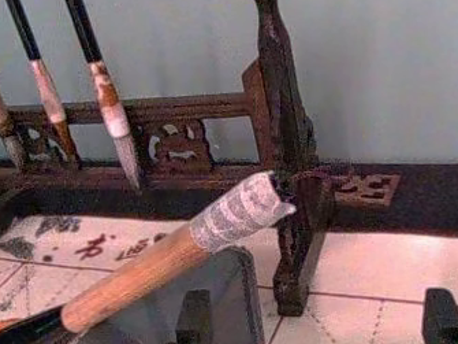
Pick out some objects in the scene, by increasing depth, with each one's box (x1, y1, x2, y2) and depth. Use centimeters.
1. carved brown wooden piece: [150, 121, 212, 174], 31.4 cm
2. carved brown wooden piece: [16, 121, 81, 173], 34.2 cm
3. carved brown wooden piece: [335, 174, 401, 208], 36.9 cm

